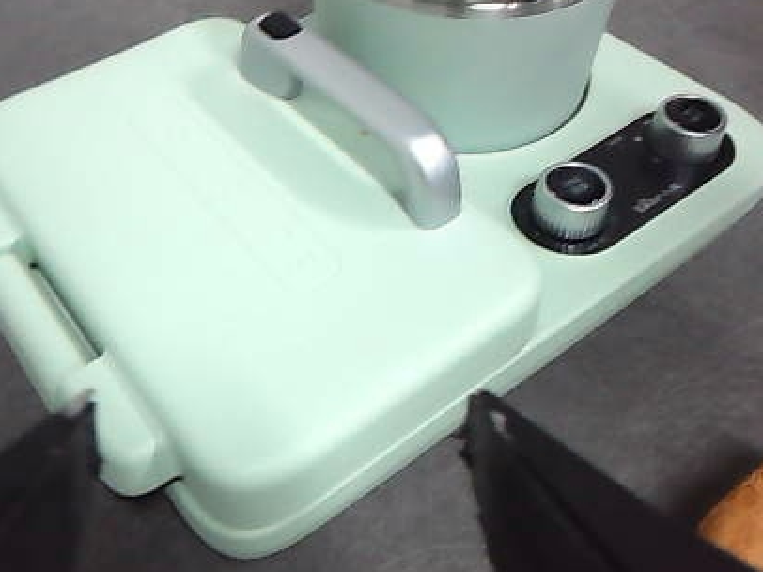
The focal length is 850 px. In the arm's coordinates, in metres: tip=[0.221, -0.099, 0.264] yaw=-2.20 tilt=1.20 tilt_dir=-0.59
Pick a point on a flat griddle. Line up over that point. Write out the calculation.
Flat griddle: pixel (232, 254)
Where the gripper would land: below the picture
Offset right in the picture ~ -0.034 m
Offset up in the picture ~ 0.179 m
Picture right, in the arm's axes = (cos(yaw), sin(yaw)) = (cos(-2.20), sin(-2.20)) = (-0.589, -0.808)
Picture up, in the arm's axes = (-sin(yaw), cos(yaw)) = (0.808, -0.589)
Move = offset right * picture right + offset up * picture up = -0.034 * (-0.589, -0.808) + 0.179 * (0.808, -0.589) = (0.165, -0.078) m
Goal = tip + move = (0.221, -0.099) + (0.165, -0.078) = (0.386, -0.177) m
Distance to move = sqrt(0.165**2 + (-0.078)**2) = 0.183 m
Already lined up (within 0.02 m)? 0.183 >= 0.02, so no
